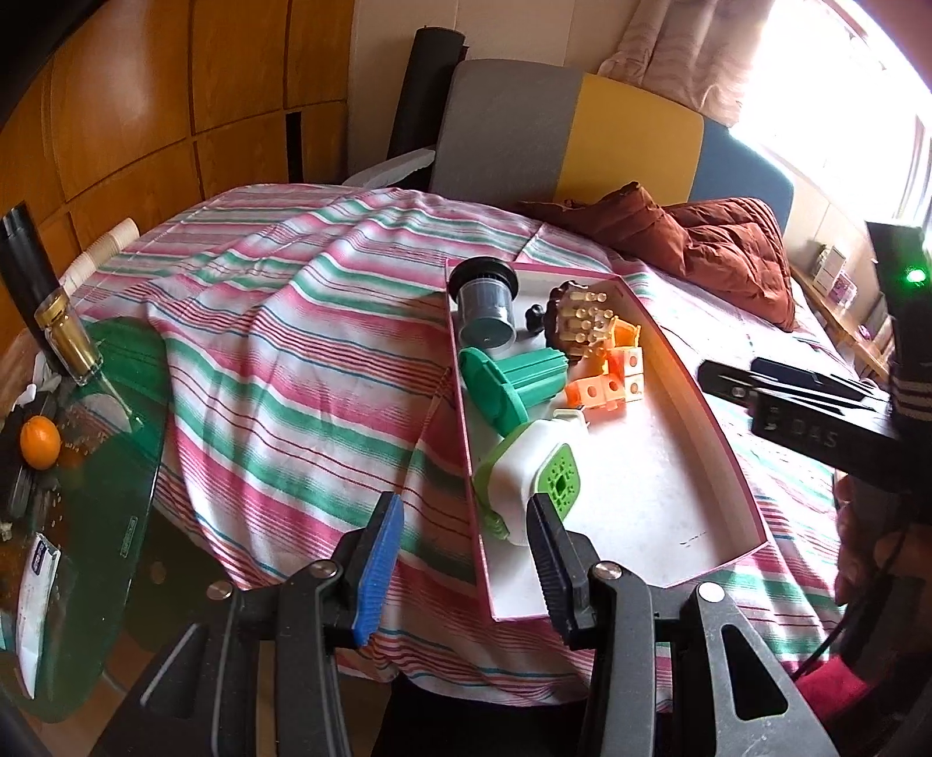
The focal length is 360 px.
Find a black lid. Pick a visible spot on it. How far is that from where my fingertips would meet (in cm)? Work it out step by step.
Where the fingertips would meet: pixel (462, 500), depth ≈ 13.1 cm
Black lid: pixel (483, 266), depth ≈ 25.6 cm
Forward = object depth − fingertip depth = 25.6 − 13.1 = 12.5 cm
Right of the fingertips ≈ 1.6 cm
Down from the fingertips ≈ -14.0 cm
Total distance = √(forward² + right² + down²) = √(12.5² + 1.6² + (-14.0)²) = 18.8 cm
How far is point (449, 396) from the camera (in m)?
0.23
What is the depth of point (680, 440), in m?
0.23
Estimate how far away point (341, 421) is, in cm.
21.8
